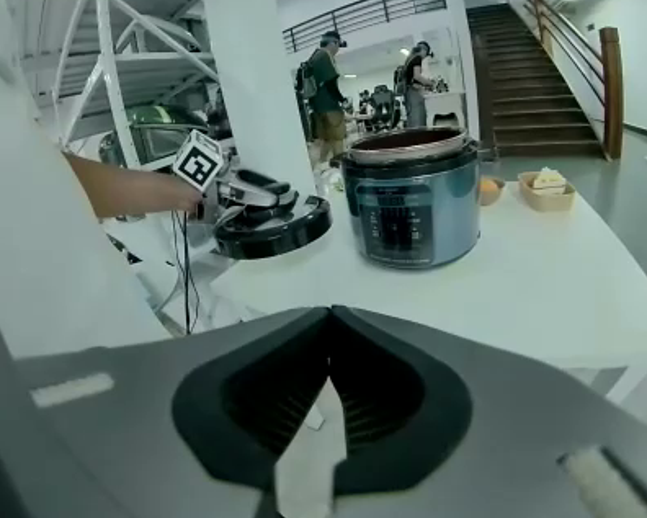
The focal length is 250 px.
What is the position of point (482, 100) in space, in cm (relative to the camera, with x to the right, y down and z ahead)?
(158.3, -145.8, 179.8)

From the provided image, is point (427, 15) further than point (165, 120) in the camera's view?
Yes

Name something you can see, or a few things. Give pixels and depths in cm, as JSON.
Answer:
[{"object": "pot", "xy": [415, 203], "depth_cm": 32.6}, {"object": "lid", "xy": [275, 224], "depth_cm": 42.2}]

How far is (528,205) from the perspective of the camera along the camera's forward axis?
1.624ft

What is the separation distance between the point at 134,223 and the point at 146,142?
1.01 meters

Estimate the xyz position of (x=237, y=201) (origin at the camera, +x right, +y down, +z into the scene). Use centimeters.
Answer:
(-15.7, -9.9, 43.0)

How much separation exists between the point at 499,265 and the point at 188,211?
0.58 m

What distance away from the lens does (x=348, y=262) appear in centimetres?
51.6

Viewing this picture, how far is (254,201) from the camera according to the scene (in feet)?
1.43

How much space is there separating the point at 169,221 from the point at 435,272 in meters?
0.96

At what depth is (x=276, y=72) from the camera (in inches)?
34.09

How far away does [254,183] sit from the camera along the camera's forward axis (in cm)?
47.8

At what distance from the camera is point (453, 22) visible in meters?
1.61

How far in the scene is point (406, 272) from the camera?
0.45m

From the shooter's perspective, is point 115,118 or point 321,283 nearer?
point 321,283

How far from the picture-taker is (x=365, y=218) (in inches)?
15.13

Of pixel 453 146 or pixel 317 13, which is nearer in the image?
pixel 453 146

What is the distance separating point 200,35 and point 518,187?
21.091ft
